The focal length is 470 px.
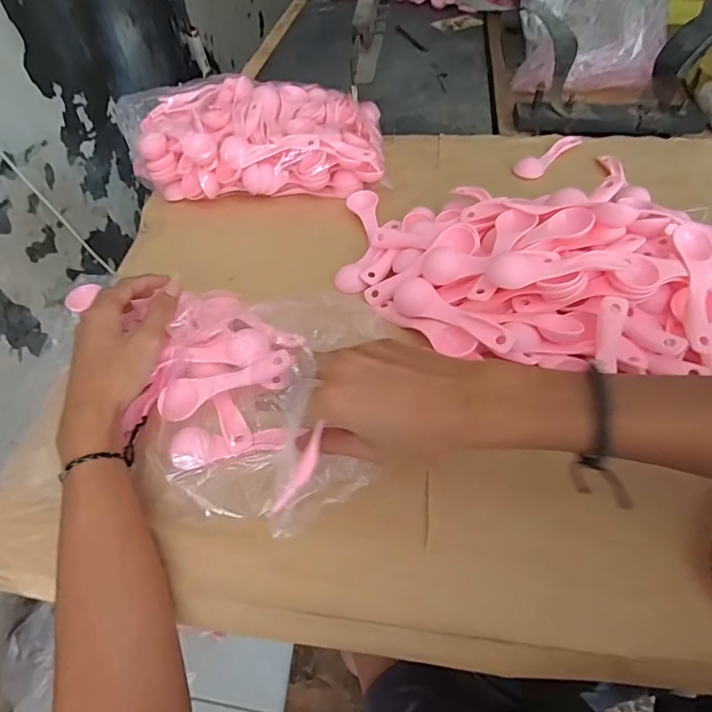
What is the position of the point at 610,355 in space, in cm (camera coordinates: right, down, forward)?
(19.4, -0.1, 35.8)

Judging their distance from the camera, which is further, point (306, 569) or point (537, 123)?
point (537, 123)

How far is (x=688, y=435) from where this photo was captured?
236mm

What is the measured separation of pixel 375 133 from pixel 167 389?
0.411 m

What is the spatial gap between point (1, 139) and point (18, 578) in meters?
0.905

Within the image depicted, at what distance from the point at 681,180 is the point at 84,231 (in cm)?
115.3

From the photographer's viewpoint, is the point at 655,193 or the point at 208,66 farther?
the point at 208,66

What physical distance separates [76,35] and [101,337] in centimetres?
107.0

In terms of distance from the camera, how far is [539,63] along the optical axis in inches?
27.39

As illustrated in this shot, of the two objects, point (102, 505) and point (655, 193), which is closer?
point (102, 505)

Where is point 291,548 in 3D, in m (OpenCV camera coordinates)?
(-0.041, 0.123, 0.299)

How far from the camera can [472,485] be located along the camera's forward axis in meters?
0.333

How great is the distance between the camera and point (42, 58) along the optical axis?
962mm

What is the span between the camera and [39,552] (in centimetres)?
34.1

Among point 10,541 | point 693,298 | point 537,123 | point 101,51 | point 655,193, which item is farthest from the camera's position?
point 101,51

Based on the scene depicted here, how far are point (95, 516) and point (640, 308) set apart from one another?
0.447 metres

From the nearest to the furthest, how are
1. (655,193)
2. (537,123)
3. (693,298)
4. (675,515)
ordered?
(675,515)
(693,298)
(655,193)
(537,123)

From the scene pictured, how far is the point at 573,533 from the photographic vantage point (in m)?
0.317

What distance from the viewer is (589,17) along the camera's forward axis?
68.5cm

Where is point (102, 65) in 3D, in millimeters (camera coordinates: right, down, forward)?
(-610, -699, 1133)

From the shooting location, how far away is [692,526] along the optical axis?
0.294 m

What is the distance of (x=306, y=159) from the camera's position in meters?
0.551

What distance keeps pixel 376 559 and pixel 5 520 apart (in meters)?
0.276
